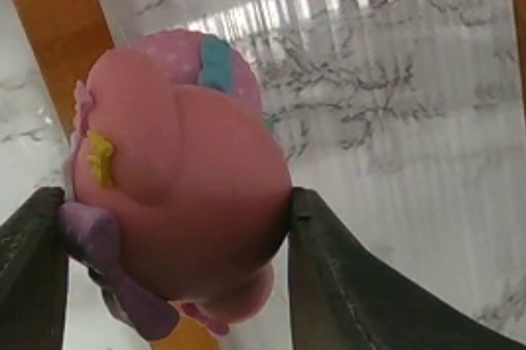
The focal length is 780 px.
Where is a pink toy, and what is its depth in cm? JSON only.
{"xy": [174, 213], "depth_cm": 13.4}
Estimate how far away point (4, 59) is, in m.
0.214
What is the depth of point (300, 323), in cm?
12.6
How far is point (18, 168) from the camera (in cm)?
22.6
